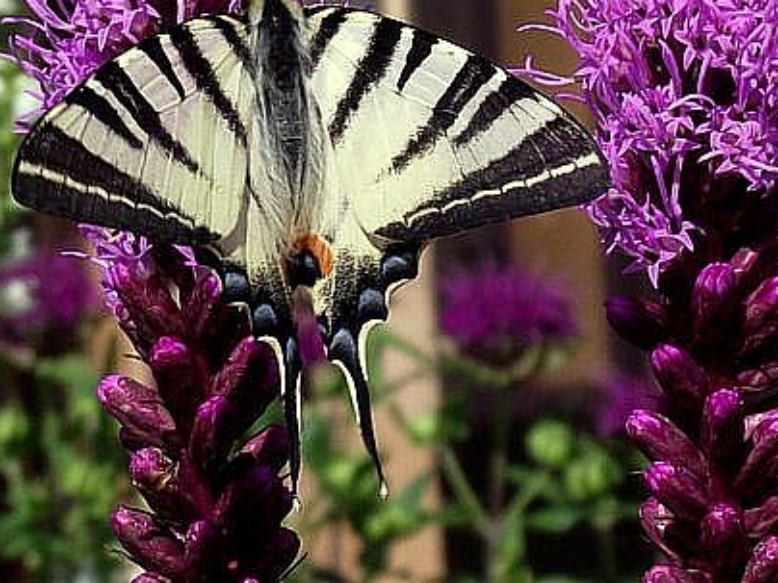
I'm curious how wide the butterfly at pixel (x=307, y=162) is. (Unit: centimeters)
7.0

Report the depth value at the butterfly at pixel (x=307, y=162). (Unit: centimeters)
35.9

